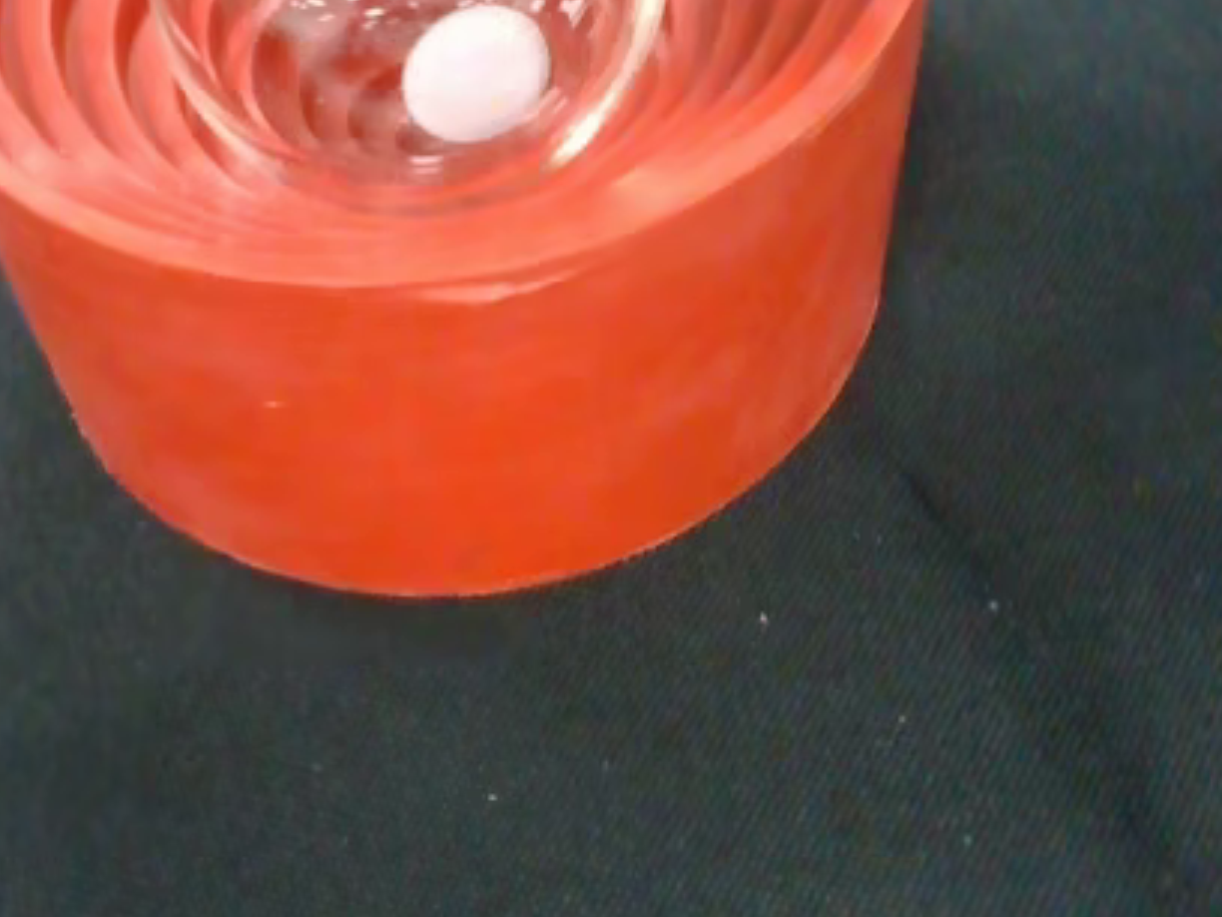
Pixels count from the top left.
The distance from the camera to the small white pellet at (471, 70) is 156 mm.
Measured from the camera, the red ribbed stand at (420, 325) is 144 mm away.
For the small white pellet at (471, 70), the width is 13 mm.
